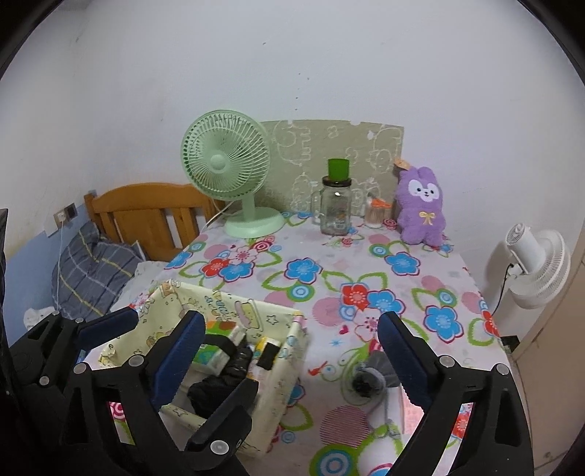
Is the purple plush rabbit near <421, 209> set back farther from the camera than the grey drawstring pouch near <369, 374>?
yes
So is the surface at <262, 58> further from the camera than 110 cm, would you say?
no
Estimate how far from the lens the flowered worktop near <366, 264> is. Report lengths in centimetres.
45.3 cm
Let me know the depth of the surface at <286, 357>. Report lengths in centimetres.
18.1 cm
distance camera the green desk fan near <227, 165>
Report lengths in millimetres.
440 mm
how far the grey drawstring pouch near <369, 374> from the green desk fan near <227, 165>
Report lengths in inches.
17.4 in
